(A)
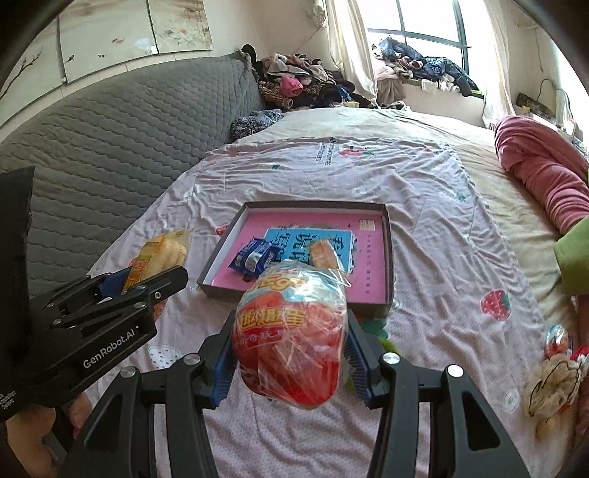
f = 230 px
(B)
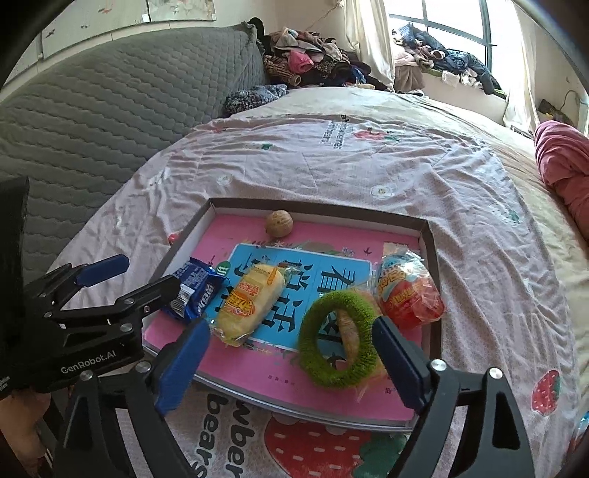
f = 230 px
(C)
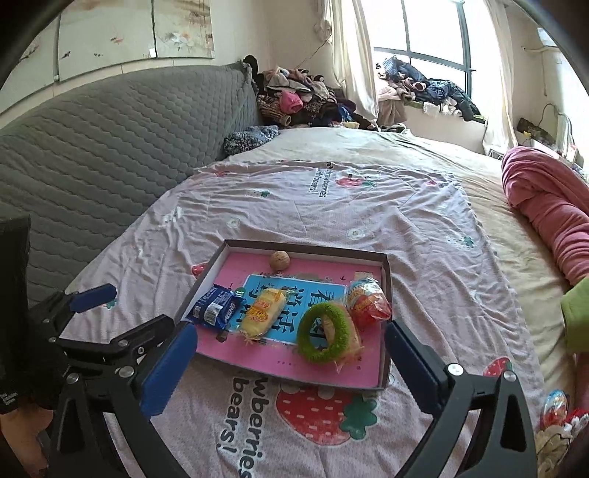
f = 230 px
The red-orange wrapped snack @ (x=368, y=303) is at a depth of 27.4 centimeters.
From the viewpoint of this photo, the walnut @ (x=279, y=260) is 38.7 centimeters away.
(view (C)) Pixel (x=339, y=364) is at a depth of 25.2 centimeters.
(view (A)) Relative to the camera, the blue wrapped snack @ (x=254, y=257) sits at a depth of 37.6 centimeters.
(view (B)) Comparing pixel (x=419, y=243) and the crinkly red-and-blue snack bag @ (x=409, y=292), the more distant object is pixel (x=419, y=243).
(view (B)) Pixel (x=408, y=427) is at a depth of 11.5 centimeters.
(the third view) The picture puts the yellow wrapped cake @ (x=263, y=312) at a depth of 30.6 centimeters.
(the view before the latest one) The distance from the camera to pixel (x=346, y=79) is 124.0 centimeters.
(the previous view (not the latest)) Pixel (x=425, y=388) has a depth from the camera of 6.1 centimeters.
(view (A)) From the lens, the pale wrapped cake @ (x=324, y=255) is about 35.0 centimeters away.
